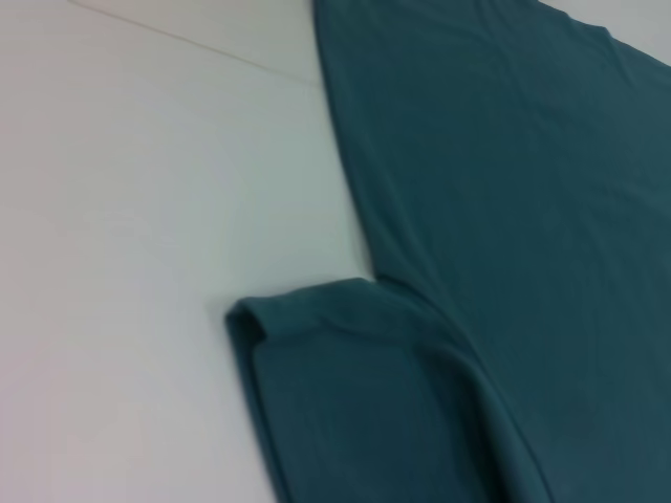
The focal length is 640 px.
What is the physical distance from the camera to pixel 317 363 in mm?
235

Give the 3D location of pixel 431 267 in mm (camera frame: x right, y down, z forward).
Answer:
(48, 6, 301)

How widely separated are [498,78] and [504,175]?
0.420 ft

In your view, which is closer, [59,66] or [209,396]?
[209,396]

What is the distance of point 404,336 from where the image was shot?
0.263 m

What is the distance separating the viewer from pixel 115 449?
0.603 ft

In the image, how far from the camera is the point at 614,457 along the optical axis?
27.4 cm

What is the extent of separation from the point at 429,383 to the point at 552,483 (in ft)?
0.193

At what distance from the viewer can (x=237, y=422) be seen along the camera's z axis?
20.7cm

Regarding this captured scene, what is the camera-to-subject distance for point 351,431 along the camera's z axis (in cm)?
22.5

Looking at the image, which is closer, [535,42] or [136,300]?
[136,300]

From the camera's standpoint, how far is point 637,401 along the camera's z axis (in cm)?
30.7

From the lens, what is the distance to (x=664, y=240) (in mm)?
432

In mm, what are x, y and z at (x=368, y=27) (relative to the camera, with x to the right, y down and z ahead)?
(27, -155, 437)

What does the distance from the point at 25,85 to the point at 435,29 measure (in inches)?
12.71

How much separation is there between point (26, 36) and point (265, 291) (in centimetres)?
15.5

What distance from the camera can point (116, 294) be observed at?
0.216 m

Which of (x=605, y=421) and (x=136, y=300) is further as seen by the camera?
(x=605, y=421)

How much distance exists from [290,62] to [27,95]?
0.505 feet

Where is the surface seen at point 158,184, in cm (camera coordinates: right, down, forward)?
(-6.8, -2.8, 25.7)

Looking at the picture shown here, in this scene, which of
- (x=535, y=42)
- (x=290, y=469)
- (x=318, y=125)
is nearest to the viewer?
(x=290, y=469)

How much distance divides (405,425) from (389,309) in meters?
0.050

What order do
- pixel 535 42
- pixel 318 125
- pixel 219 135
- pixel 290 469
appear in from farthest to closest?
pixel 535 42
pixel 318 125
pixel 219 135
pixel 290 469
